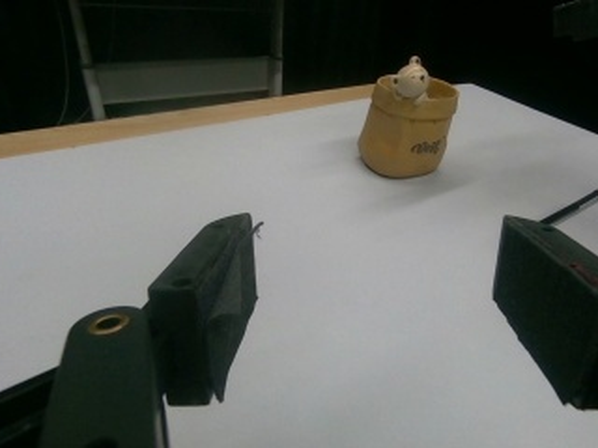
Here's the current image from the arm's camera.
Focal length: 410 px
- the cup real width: 7.5 cm.
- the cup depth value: 35.6 cm.
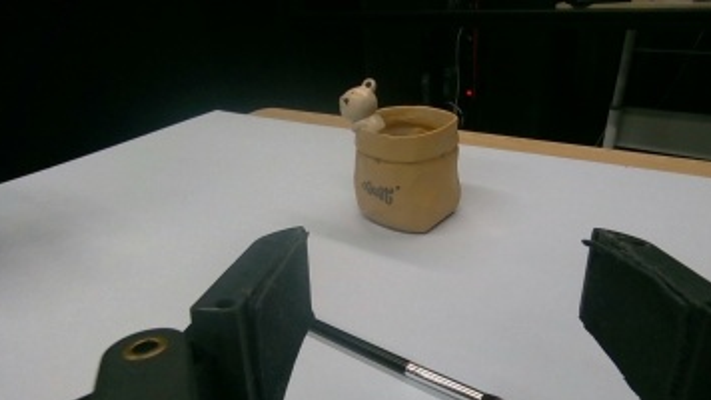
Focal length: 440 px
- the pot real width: 7.5 cm.
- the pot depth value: 30.1 cm.
